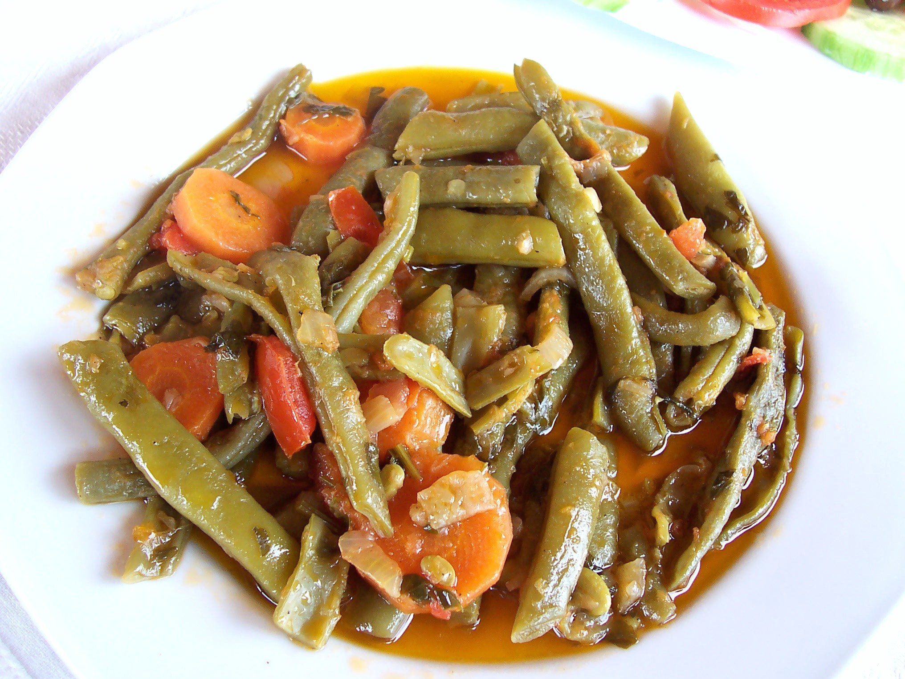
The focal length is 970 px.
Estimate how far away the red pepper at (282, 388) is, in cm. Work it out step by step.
Endpoints: (253, 334), (291, 456)
Physical size ~ 2.9 cm
Size in pixels = sqrt((291 - 253)**2 + (456 - 334)**2) = 128 px
Depth = focal length * physical size / size in pixels = 970 * 2.9 / 128 = 22.0 cm
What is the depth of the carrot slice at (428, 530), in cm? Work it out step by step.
Endpoints: (324, 500), (507, 500)
Physical size ~ 3.9 cm
Size in pixels = 507 - 324 = 183 px
Depth = focal length * physical size / size in pixels = 970 * 3.9 / 183 = 20.7 cm
